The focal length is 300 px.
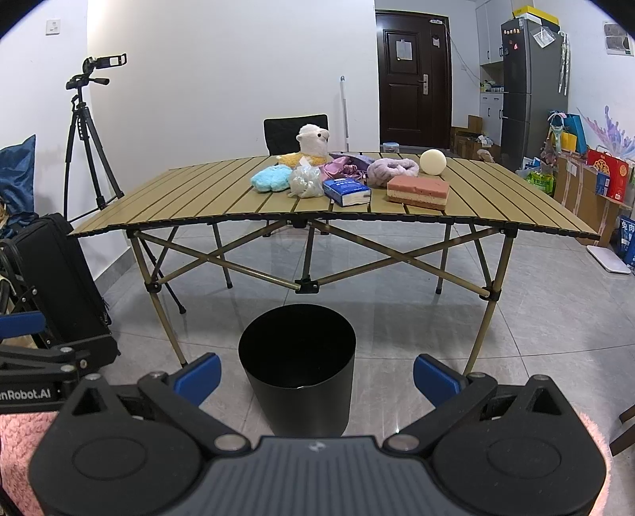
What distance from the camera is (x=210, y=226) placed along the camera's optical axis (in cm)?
172.8

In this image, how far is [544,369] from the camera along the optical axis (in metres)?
0.703

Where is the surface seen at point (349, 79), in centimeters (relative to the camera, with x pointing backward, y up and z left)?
(-163.5, 140.7, -20.7)

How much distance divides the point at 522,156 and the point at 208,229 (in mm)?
2782

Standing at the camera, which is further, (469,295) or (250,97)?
(250,97)

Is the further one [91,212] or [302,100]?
[302,100]

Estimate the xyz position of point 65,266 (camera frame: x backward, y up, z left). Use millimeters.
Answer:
(-624, 62, 741)

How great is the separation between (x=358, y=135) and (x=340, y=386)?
6.095 feet

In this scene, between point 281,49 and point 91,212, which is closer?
point 91,212

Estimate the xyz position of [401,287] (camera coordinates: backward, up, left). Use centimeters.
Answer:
(-109.9, -0.2, -31.6)

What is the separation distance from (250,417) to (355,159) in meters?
0.661

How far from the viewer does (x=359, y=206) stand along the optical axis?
45.6 centimetres

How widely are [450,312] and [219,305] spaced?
33.28 inches

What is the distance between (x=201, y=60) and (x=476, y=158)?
122.40 inches

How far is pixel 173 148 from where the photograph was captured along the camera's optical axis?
2.017m

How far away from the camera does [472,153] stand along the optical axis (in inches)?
120.66

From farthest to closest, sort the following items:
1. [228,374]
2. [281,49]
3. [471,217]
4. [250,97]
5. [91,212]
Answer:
[250,97]
[281,49]
[91,212]
[228,374]
[471,217]

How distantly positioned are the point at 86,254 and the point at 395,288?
4.602 feet

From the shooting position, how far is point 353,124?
1822mm

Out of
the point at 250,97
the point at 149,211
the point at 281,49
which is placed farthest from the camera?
the point at 250,97

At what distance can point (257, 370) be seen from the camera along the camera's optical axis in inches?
23.81

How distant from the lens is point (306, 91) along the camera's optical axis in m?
1.718

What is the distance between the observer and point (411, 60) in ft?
10.078
